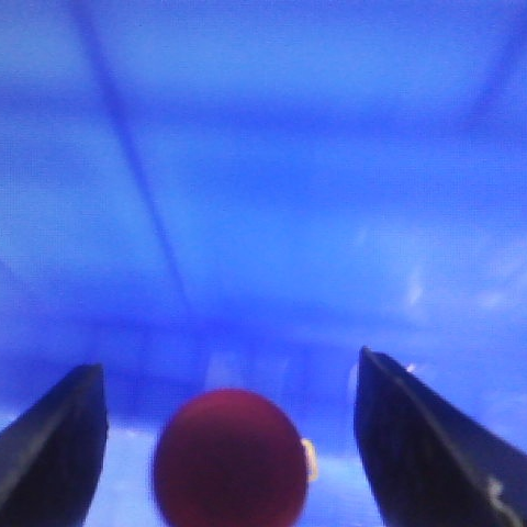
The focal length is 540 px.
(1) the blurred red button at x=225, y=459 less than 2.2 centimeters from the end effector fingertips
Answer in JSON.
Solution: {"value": false}
